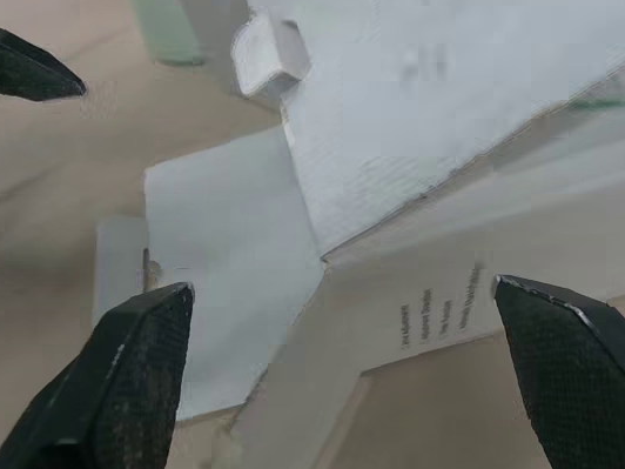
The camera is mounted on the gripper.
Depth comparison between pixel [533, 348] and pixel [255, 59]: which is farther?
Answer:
pixel [255, 59]
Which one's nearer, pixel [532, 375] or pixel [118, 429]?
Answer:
pixel [118, 429]
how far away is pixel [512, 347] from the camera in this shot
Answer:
3.7 inches
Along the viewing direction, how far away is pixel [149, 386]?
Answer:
2.8 inches
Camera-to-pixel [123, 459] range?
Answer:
2.4 inches
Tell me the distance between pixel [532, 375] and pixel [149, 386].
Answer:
2.7 inches
